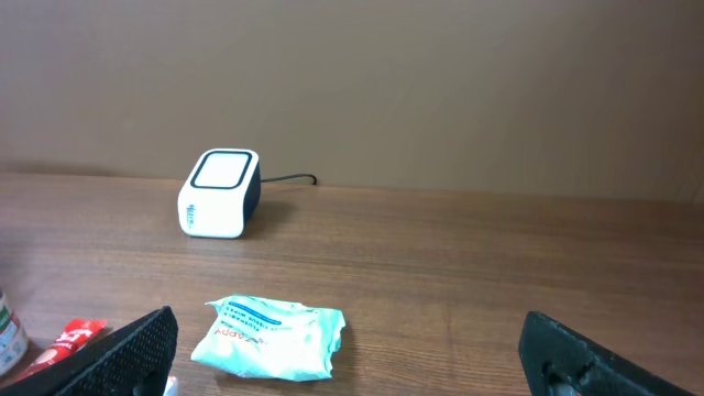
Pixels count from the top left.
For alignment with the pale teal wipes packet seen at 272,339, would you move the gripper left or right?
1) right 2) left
2) left
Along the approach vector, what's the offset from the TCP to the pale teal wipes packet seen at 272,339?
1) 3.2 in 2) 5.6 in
2) 5.6 in
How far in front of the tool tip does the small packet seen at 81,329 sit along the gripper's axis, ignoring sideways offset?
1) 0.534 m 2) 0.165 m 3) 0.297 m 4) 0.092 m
2) 0.165 m
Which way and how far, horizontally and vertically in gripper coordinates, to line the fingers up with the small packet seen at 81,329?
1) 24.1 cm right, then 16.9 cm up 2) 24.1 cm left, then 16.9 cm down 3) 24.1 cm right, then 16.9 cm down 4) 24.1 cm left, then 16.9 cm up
2) 24.1 cm left, then 16.9 cm down
